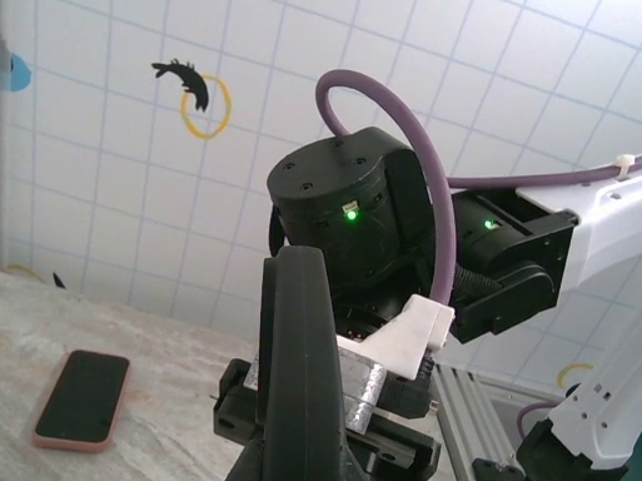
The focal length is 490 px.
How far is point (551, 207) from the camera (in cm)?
28.3
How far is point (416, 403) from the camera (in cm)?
15.5
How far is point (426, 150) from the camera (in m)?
0.201
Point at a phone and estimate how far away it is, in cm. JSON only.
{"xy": [80, 412], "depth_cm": 51.0}
